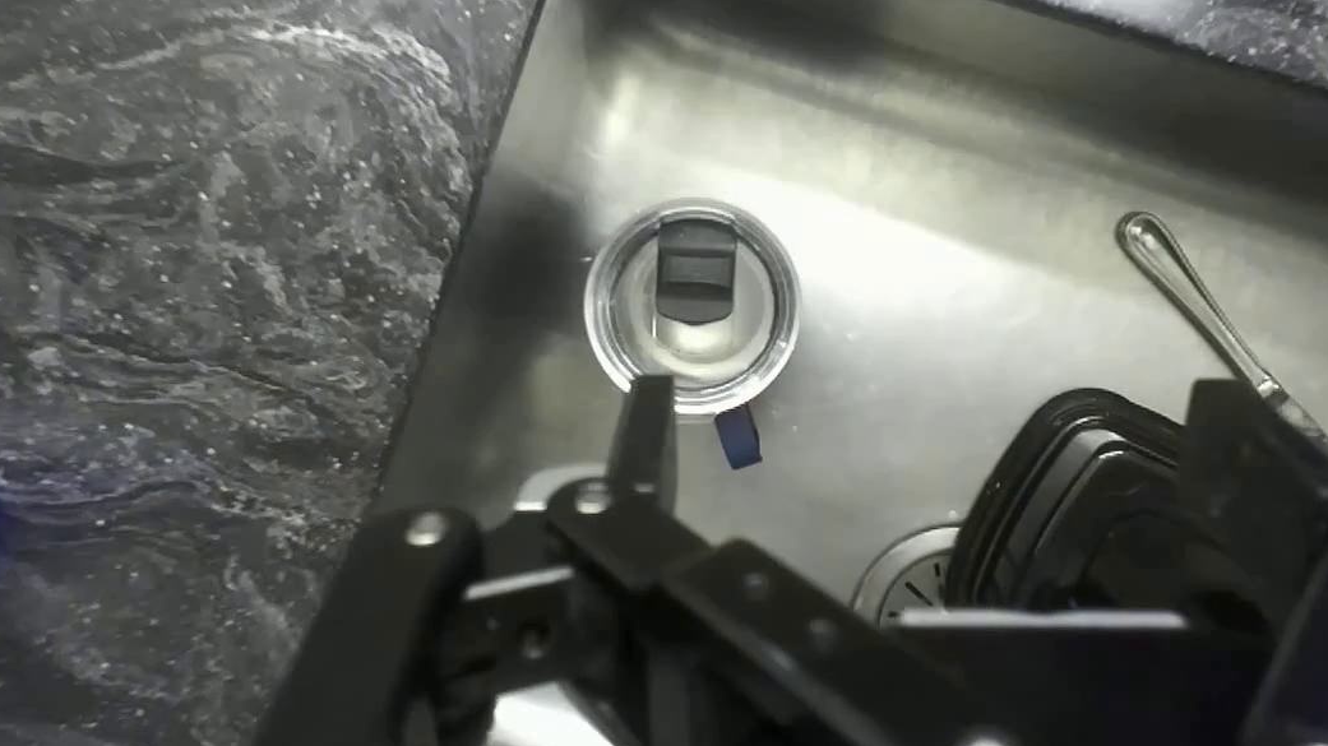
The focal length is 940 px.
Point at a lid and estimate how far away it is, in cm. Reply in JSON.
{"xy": [690, 285], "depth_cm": 38.0}
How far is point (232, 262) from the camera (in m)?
0.346
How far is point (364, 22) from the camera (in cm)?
34.3
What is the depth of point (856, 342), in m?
0.485
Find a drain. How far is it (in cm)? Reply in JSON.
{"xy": [900, 584], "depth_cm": 48.5}
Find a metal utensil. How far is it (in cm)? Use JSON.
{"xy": [1150, 244], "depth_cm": 47.6}
